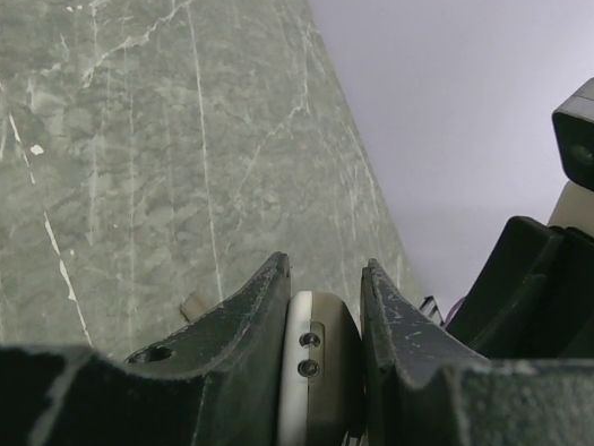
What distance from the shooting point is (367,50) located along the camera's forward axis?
0.826 m

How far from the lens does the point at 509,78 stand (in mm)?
727

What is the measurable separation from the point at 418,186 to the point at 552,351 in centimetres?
64.6

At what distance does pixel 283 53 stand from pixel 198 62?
0.698 feet

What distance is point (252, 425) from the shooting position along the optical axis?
88 millimetres

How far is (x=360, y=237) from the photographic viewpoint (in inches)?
25.81

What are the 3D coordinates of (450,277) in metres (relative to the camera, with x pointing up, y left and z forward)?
(-0.092, -0.259, 0.802)

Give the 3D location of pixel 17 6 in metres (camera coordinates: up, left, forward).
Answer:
(0.132, 0.170, 0.311)

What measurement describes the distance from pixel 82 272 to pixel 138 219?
6.0 centimetres

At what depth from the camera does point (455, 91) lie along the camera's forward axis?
2.513ft

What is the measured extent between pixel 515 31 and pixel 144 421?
2.683 feet

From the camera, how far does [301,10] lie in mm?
781

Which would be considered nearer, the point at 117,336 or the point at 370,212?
the point at 117,336

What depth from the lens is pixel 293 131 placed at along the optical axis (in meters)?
0.588

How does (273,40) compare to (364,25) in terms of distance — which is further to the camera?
(364,25)

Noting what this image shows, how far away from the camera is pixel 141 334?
30.4cm

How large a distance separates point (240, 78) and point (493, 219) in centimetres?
46.9

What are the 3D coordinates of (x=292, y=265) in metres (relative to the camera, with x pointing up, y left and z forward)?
(-0.041, 0.003, 0.480)

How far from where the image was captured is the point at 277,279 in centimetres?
12.4

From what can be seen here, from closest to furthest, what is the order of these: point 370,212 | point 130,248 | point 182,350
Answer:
point 182,350 → point 130,248 → point 370,212

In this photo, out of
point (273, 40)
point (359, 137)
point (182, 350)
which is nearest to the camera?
point (182, 350)

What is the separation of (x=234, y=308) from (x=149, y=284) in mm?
234
